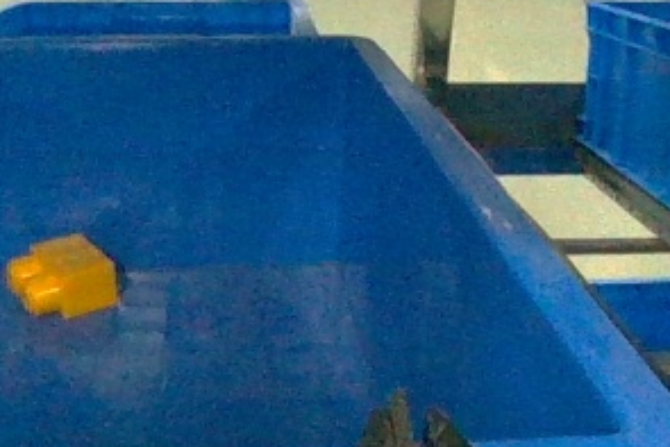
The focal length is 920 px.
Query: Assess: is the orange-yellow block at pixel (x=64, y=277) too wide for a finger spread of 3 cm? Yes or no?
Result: yes
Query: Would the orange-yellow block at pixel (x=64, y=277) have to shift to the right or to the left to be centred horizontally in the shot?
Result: right
